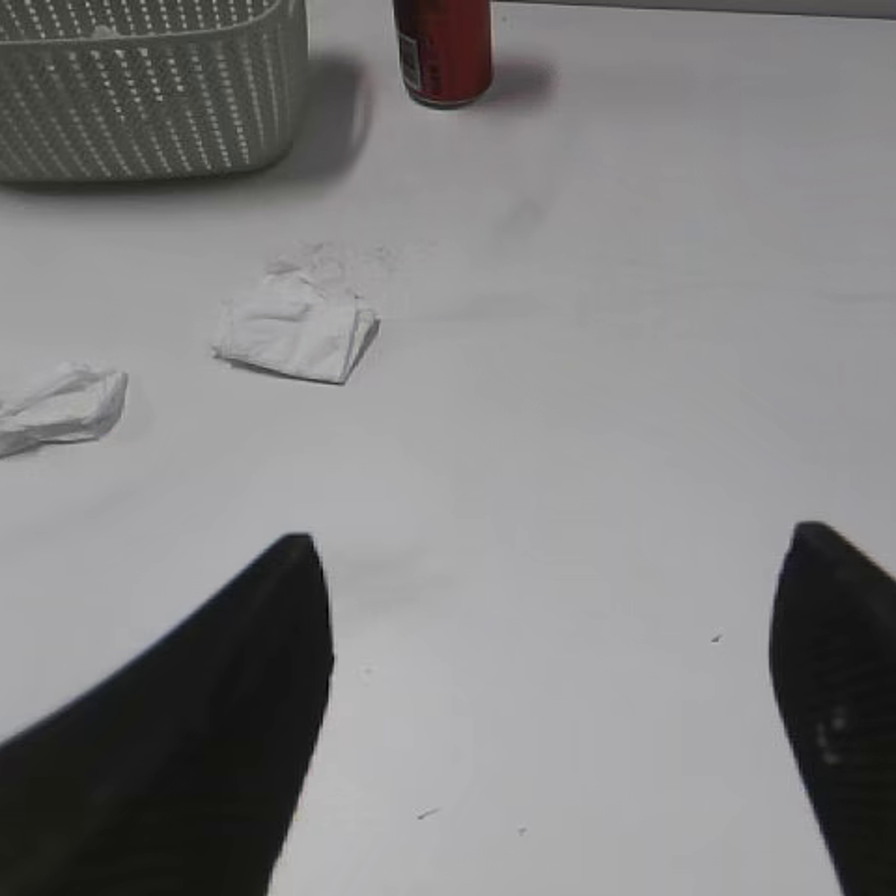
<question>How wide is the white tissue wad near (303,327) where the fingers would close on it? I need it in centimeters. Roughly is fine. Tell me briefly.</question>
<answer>I'd estimate 7 centimetres.</answer>
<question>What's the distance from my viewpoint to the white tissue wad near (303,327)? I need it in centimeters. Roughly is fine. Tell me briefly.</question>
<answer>42 centimetres.</answer>
